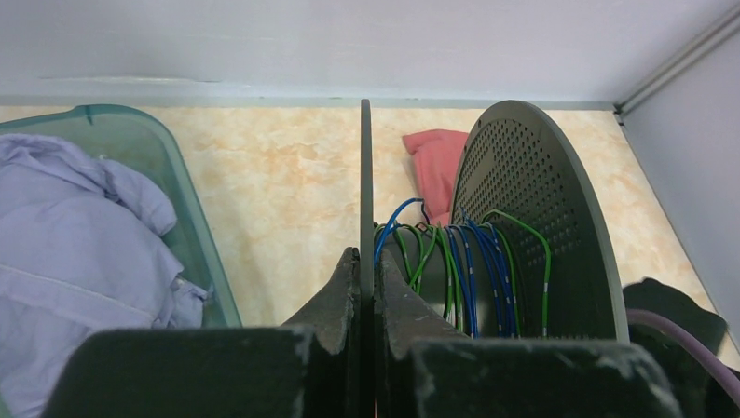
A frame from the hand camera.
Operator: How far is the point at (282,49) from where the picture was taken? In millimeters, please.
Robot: 562 millimeters
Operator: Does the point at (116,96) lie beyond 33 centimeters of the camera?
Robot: yes
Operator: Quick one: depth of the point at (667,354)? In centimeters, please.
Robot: 28.8 centimeters
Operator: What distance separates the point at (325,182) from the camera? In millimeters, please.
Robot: 574 millimeters
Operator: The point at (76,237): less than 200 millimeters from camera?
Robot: no
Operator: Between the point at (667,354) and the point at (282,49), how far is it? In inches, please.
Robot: 21.4 inches
